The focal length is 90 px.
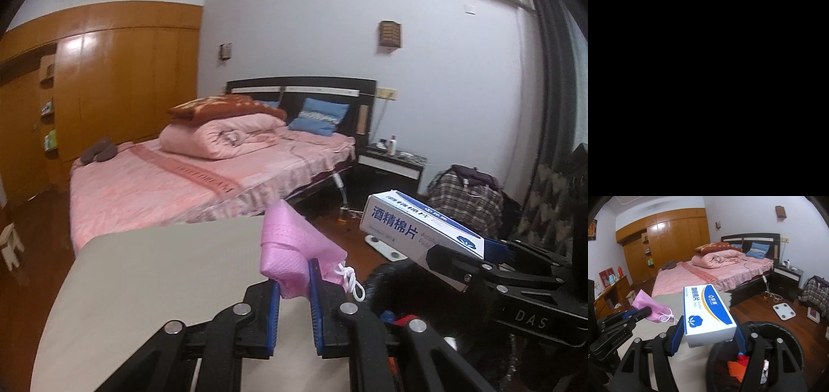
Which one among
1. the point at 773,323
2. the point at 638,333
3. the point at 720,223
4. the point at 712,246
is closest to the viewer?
the point at 773,323

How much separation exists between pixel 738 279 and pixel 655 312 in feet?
3.473

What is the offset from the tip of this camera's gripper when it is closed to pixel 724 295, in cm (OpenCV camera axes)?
(9.2, -3.2, 41.5)

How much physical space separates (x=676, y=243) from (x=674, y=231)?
17.35 inches

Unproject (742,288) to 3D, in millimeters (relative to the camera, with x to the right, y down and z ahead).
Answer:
(444, -79, 1139)

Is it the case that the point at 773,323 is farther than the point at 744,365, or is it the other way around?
the point at 773,323

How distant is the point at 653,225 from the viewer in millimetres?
2073

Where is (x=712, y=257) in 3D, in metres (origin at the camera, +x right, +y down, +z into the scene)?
(0.051, -0.517, 1.205)

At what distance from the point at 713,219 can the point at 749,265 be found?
2.584 meters

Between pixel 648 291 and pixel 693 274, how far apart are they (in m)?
1.901

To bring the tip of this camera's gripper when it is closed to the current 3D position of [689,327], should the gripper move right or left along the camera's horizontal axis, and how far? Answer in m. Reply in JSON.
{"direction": "left", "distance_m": 0.021}

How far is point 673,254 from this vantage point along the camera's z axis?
9.561 feet

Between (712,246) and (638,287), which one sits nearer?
(712,246)

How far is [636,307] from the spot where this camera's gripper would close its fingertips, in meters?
0.141

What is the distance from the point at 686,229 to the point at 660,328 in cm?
347.0

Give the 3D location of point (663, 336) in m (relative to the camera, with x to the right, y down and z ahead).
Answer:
(-0.042, 0.039, 0.073)

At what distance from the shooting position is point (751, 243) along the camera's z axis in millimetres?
1654

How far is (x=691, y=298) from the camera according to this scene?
0.131 meters

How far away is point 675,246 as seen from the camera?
2.805 meters

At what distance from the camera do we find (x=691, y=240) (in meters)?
2.952

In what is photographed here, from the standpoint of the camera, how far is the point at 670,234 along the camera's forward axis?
251.8 cm

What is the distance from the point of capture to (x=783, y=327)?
0.249 meters

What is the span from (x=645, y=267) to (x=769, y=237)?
410.4 cm

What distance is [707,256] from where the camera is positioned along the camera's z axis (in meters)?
1.171

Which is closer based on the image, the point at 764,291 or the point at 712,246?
the point at 712,246

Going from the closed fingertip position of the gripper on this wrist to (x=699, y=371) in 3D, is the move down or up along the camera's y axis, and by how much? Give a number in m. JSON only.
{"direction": "down", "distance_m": 0.192}

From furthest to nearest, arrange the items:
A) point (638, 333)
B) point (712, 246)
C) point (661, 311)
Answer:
point (712, 246) → point (638, 333) → point (661, 311)
